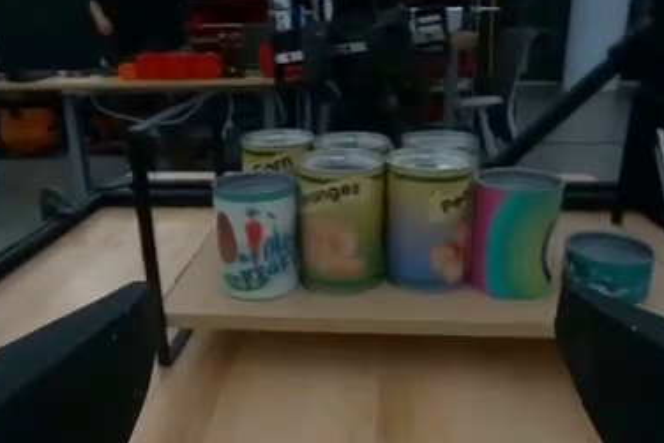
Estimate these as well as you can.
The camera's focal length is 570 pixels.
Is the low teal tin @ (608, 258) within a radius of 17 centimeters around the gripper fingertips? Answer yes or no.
No
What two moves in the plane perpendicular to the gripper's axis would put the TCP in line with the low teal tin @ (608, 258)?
Right: 20.0 centimeters, down: 11.5 centimeters
